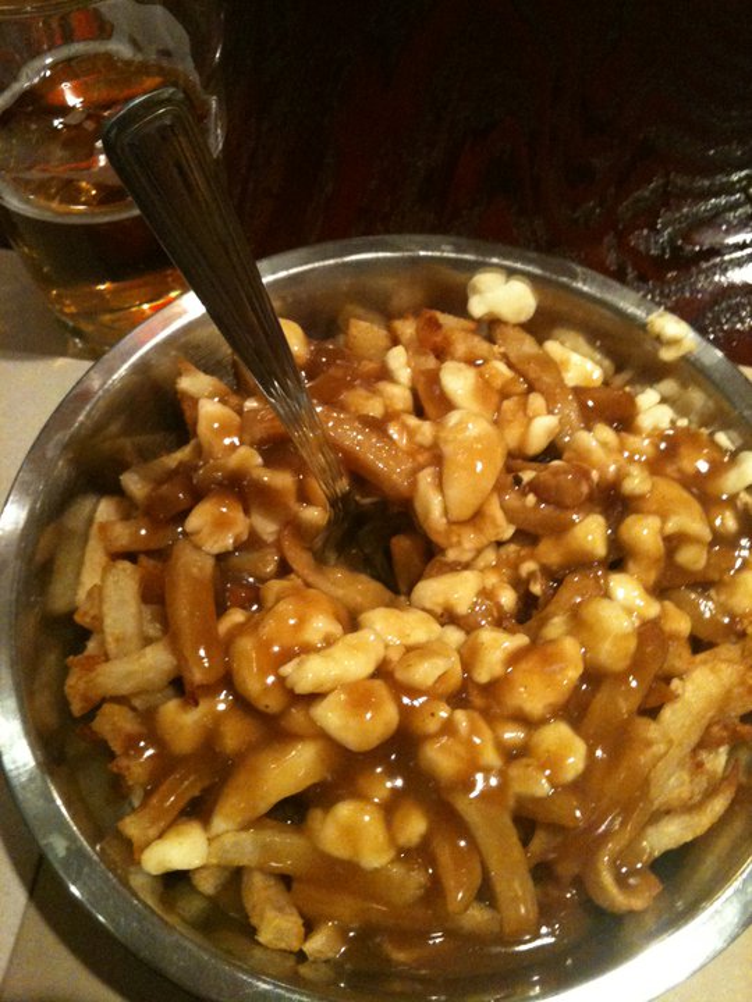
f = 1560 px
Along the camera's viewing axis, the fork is 44.3 centimetres out.
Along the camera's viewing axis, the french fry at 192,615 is 47.5 centimetres out.
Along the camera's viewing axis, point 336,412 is 51.0 centimetres out.
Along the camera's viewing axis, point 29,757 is 46.5 centimetres out.
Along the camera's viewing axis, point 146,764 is 46.9 centimetres out.
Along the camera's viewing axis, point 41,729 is 47.5 centimetres out.
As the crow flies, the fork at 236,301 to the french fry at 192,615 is 9.9 centimetres.
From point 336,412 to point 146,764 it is 12.8 centimetres.
